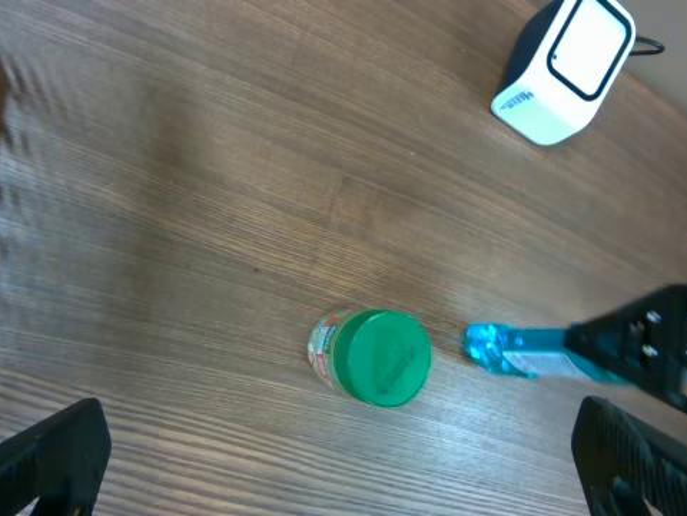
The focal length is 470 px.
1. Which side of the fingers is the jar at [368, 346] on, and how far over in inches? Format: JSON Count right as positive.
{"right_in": 0.7}
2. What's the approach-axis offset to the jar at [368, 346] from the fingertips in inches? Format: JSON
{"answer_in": 7.2}
